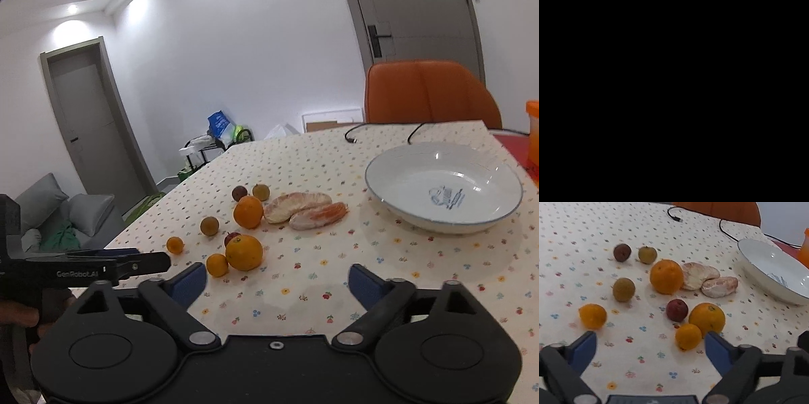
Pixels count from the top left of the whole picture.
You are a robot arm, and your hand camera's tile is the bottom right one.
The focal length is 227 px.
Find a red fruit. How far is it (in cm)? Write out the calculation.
Location: (676, 310)
Edge pixels: (671, 321), (682, 300)
Span in the image = √((682 - 671)² + (321 - 300)²) = 24 px
Actual span ≈ 2.5 cm
Distance = focal length × actual span / span in the image = 227 × 2.5 / 24 = 23.6 cm
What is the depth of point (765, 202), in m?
1.362
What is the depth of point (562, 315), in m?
0.211
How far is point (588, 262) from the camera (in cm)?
29.9
